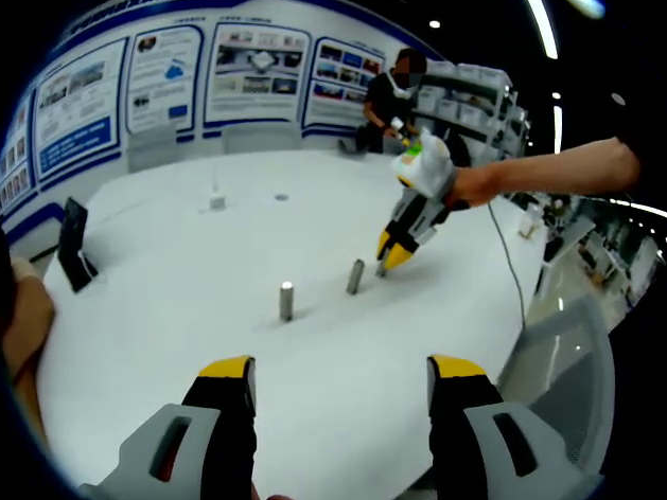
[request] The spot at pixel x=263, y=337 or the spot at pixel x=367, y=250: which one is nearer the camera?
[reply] Between the spot at pixel x=263, y=337 and the spot at pixel x=367, y=250, the lens is nearest to the spot at pixel x=263, y=337.
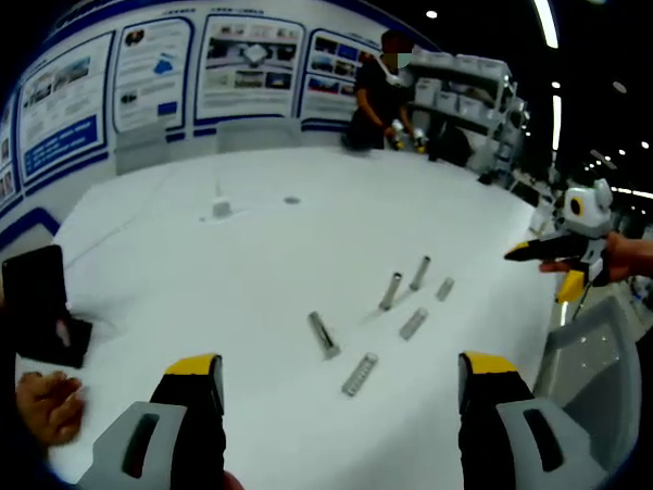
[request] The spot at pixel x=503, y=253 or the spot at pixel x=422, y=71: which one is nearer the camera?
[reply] Between the spot at pixel x=503, y=253 and the spot at pixel x=422, y=71, the lens is nearest to the spot at pixel x=503, y=253.
